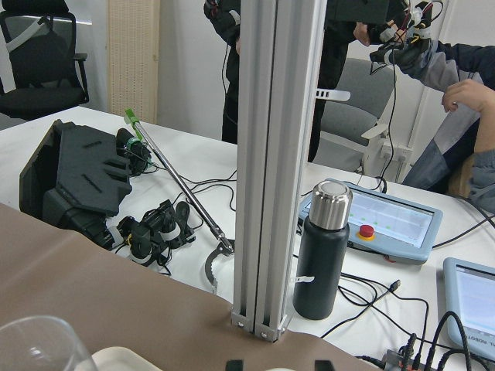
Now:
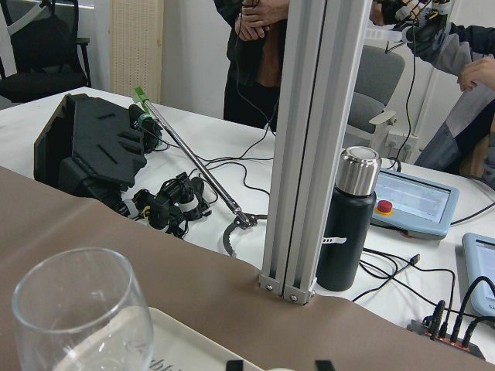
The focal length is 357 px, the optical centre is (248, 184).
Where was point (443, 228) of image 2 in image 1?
[424, 252]
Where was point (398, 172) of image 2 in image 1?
[383, 193]
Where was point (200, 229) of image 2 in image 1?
[184, 255]
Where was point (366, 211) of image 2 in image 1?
[340, 244]
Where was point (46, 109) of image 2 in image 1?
[39, 131]
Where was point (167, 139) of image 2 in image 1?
[156, 162]
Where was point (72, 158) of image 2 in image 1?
[56, 189]
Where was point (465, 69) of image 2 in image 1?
[448, 91]
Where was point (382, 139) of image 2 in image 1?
[377, 151]
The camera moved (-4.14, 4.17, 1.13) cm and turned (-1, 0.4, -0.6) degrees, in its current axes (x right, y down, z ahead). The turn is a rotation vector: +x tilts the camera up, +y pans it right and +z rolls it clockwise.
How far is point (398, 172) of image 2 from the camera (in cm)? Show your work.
Match in image 1: (383, 193)
Lens distortion: small
With the camera's turn undone = (383, 193) rotated by (1, -0.4, 0.6) degrees = (380, 188)
Shift in x = 380 - 398 = -18 px
Pixels from centre = 380 - 248 = 132 px
Depth = (focal length × move right - pixels from centre × move ahead) / shift = (357 × (-4.14) - 132 × 1.13) / (-18) = (-1477.98 - 149.16) / (-18) = -1627.14 / (-18) = 90.4 cm
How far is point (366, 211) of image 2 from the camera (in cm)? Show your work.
Match in image 1: (340, 244)
Lens distortion: small
With the camera's turn undone = (340, 244) rotated by (1, -0.4, 0.6) degrees = (336, 238)
Shift in x = 336 - 366 = -30 px
Pixels from centre = 336 - 248 = 88 px
Depth = (focal length × move right - pixels from centre × move ahead) / shift = (357 × (-4.14) - 88 × 1.13) / (-30) = (-1477.98 - 99.44) / (-30) = -1577.42 / (-30) = 52.6 cm
